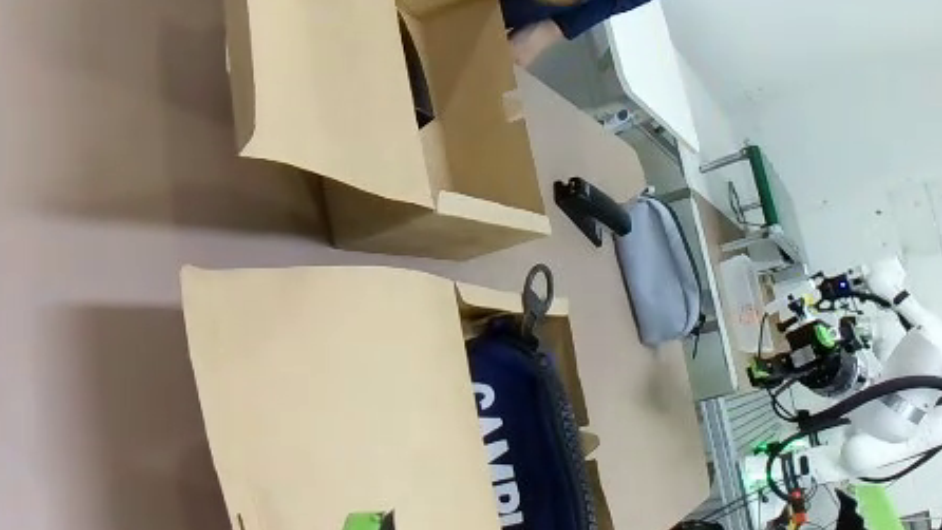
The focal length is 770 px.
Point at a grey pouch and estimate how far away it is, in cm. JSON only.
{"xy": [657, 262], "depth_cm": 117.9}
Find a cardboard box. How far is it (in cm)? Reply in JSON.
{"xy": [334, 385], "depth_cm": 35.4}
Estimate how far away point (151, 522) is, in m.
0.321
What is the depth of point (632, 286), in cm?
107.2
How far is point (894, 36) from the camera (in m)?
3.131
